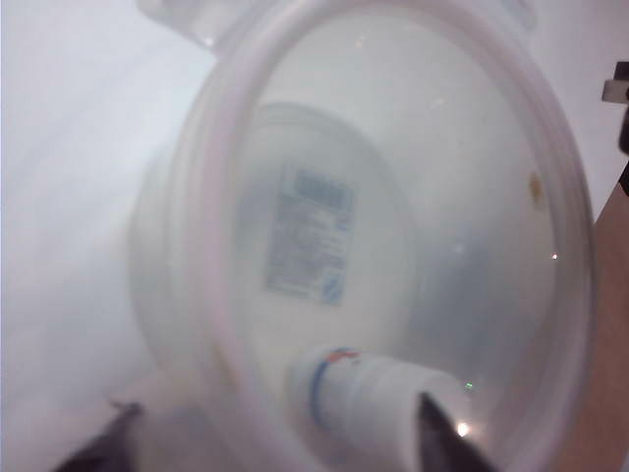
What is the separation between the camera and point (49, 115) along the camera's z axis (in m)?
0.143

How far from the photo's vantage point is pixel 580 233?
15.7cm

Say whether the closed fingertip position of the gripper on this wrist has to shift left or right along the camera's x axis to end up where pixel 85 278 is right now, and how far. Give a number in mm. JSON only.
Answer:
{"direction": "left", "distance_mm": 67}

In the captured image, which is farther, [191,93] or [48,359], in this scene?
[191,93]

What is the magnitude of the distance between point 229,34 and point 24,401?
0.149 metres

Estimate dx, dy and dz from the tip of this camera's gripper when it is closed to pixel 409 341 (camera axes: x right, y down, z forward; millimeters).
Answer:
(53, 14, 129)

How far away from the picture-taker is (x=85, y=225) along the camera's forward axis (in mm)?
146

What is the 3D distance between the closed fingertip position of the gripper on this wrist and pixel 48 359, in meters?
0.086

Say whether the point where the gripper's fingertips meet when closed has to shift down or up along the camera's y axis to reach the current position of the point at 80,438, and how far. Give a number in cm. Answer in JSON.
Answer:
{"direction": "down", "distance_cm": 2.5}

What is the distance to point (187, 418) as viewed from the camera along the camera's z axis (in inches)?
6.26

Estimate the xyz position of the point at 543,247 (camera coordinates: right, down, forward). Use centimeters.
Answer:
(8.0, 0.4, 16.2)

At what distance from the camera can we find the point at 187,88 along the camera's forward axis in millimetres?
170

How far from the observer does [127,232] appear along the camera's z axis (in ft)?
0.501

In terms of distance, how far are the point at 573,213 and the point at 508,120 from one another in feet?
0.132

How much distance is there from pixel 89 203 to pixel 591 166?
355 millimetres

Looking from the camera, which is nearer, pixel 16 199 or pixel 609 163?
pixel 16 199

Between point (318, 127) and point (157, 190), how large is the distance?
0.079 m

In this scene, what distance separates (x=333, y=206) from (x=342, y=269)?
30 mm

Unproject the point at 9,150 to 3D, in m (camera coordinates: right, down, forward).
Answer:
(-0.095, -0.026, 0.136)

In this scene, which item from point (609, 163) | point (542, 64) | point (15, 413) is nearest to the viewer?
point (15, 413)

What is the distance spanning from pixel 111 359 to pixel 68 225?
1.79 inches

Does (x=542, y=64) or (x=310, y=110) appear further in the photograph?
(x=542, y=64)

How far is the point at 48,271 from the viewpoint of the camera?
139 mm

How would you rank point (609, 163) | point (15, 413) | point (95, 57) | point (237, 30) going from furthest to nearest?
point (609, 163)
point (237, 30)
point (95, 57)
point (15, 413)

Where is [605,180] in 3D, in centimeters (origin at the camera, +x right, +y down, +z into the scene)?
(23.0, -4.6, 36.5)

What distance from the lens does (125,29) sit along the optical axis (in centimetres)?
15.9

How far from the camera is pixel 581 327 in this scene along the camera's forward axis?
153 mm
